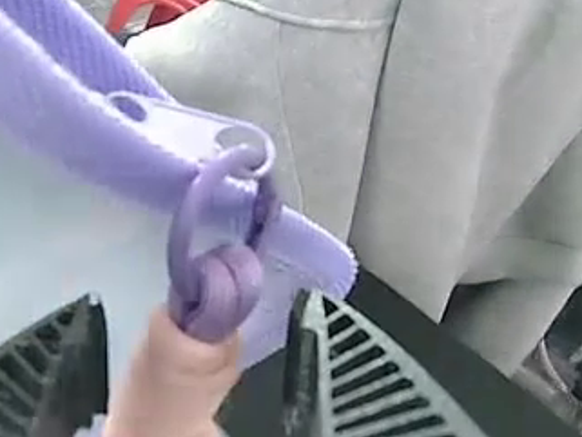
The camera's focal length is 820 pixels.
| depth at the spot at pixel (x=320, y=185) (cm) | 56.8 |
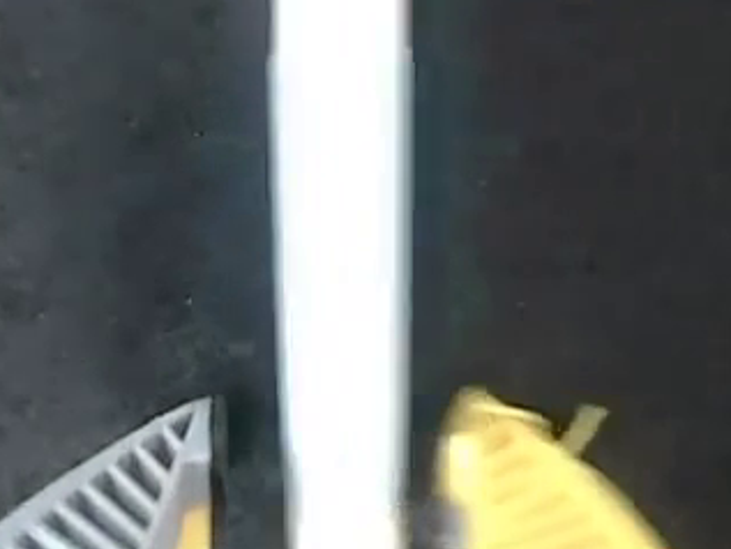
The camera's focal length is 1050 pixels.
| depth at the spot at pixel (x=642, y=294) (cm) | 13.1 |
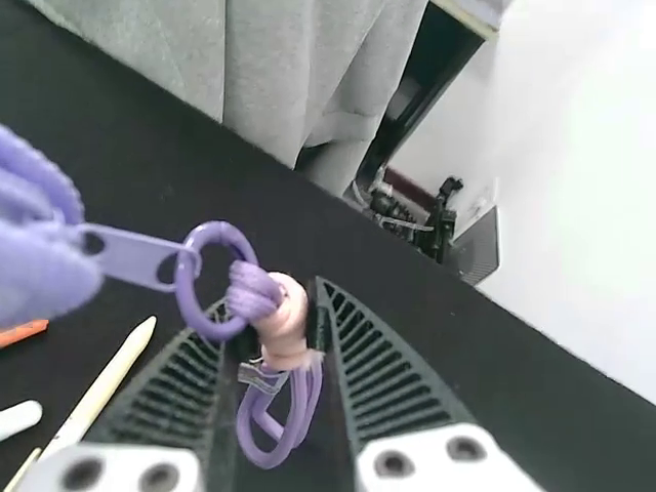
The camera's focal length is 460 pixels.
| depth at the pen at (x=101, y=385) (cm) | 23.3 |
